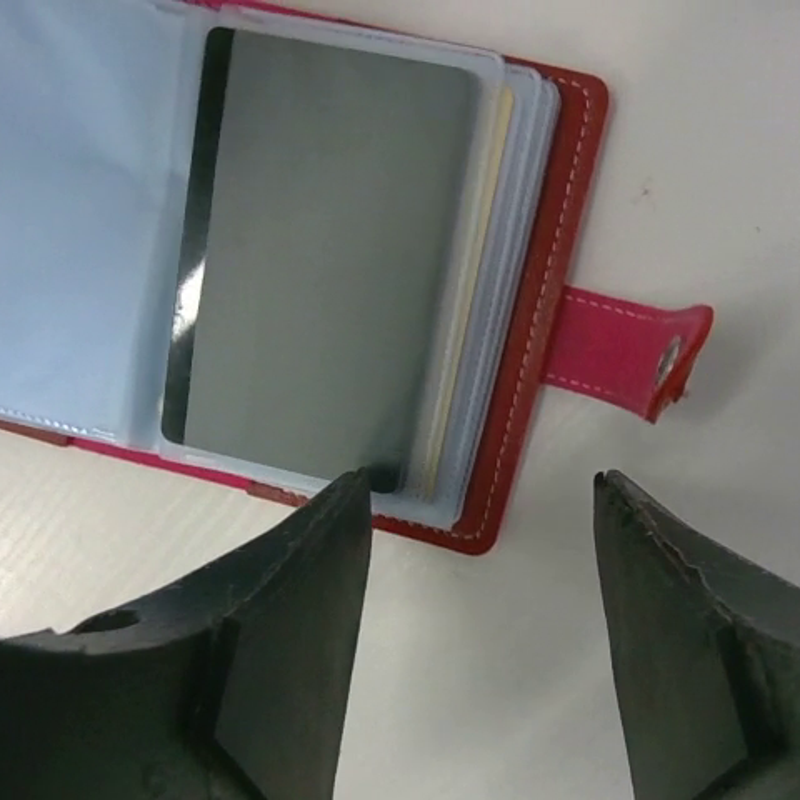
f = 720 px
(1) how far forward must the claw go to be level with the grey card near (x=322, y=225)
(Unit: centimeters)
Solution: ~4.4cm
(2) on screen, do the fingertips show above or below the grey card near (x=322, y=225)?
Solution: below
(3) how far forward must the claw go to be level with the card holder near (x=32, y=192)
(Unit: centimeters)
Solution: ~5.6cm
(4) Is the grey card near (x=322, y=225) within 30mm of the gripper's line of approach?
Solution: no
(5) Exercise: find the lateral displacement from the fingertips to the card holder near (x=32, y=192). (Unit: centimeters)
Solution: left 10.1cm
